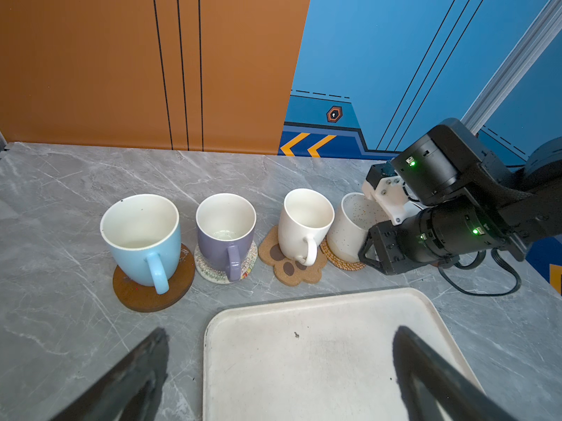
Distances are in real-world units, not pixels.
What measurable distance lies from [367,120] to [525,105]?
0.41 m

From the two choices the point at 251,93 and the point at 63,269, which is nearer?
the point at 63,269

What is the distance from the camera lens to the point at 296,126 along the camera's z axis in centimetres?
62.9

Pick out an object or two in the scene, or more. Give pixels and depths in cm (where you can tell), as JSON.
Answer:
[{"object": "plain white mug", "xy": [303, 222]}, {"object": "tan rattan coaster", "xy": [339, 260], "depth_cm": 44.8}, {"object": "lilac mug", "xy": [224, 233]}, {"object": "white speckled cup", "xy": [351, 225], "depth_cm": 38.1}, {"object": "brown paw-shaped coaster", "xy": [292, 271], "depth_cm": 41.1}, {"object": "large cream rectangular tray", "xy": [317, 367], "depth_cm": 32.4}]

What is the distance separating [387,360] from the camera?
34.9 cm

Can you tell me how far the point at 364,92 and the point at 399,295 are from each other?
46.7 cm

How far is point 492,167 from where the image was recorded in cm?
21.7

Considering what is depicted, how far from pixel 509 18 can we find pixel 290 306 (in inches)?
31.50

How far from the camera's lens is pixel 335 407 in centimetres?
29.9

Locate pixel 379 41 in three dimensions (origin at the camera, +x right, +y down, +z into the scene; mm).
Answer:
(224, -359, 530)

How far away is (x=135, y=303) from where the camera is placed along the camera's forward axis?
0.32m

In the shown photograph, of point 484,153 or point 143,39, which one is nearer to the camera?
point 484,153

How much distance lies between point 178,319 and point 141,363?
28.8 centimetres

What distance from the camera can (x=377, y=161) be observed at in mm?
744

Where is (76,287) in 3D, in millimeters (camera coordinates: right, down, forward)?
(-283, 100, 330)

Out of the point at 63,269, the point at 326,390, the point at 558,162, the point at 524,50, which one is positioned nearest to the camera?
the point at 558,162

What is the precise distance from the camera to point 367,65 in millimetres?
561

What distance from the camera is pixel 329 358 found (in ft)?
1.10
